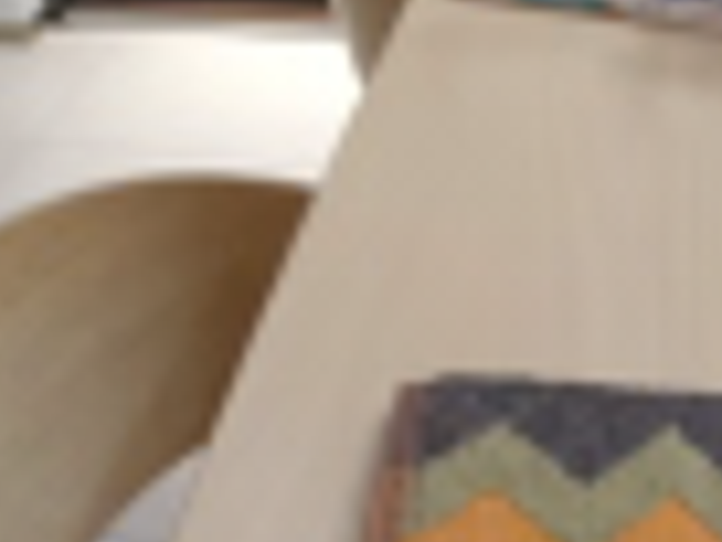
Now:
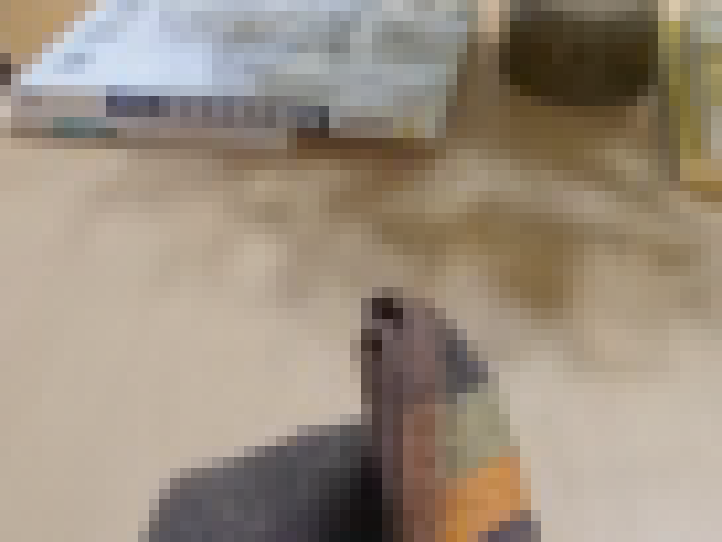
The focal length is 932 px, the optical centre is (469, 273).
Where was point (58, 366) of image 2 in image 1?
out of view
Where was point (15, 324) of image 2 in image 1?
[633, 202]
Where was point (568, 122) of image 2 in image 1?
out of view
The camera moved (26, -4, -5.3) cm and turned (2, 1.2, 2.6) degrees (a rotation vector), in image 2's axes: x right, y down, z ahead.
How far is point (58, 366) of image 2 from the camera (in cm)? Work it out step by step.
Match in image 1: out of view, so can't triangulate
Estimated depth ≈ 37.1 cm
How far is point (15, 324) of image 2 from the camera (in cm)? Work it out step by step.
Match in image 1: (633, 202)
Lens distortion: too large to triangulate
Estimated depth ≈ 39.2 cm
